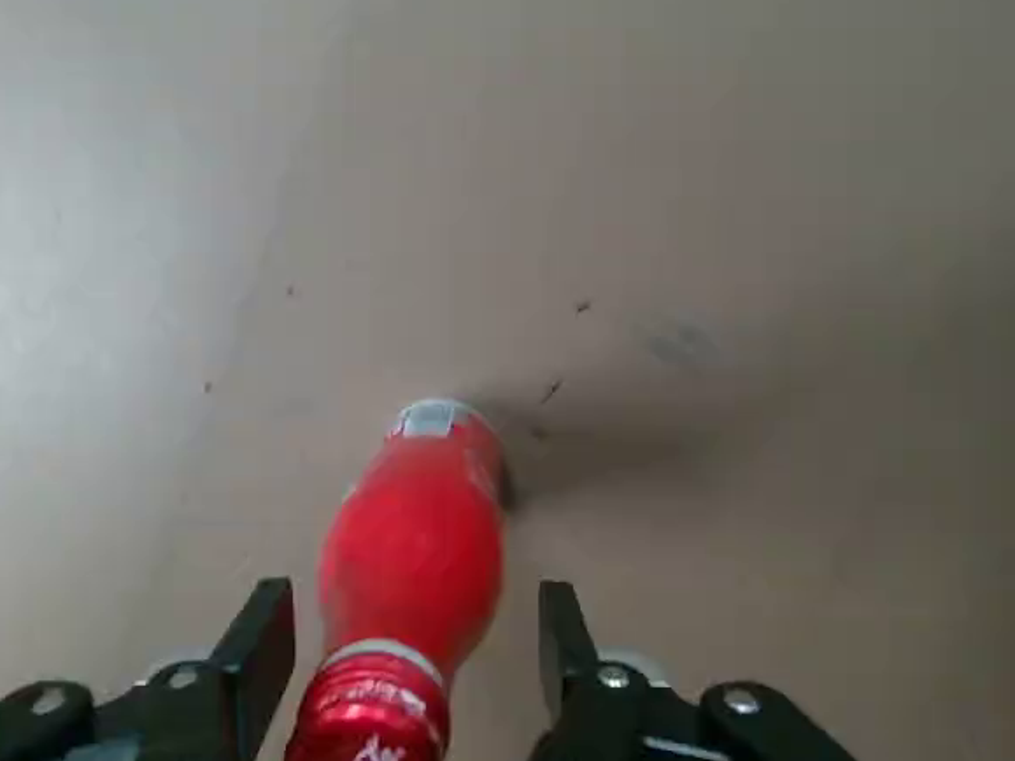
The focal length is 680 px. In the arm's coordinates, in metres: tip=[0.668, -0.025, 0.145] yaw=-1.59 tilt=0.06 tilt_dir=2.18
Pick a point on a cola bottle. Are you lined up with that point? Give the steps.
Cola bottle: pixel (414, 542)
Where the gripper would land: (419, 605)
Gap right in the picture ≈ -0.002 m
Gap up in the picture ≈ 0.011 m
Picture right, in the arm's axes = (cos(yaw), sin(yaw)) = (cos(-1.59), sin(-1.59)) = (-0.019, -1.000)
Picture up, in the arm's axes = (-sin(yaw), cos(yaw)) = (1.000, -0.019)
Move = gap right * picture right + gap up * picture up = -0.002 * (-0.019, -1.000) + 0.011 * (1.000, -0.019) = (0.011, 0.002) m
New position = tip + move = (0.668, -0.025) + (0.011, 0.002) = (0.679, -0.023) m
Distance to move = sqrt(0.011^2 + 0.002^2) = 0.011 m
Lined up (within 0.02 m)? 0.011 < 0.02, so yes
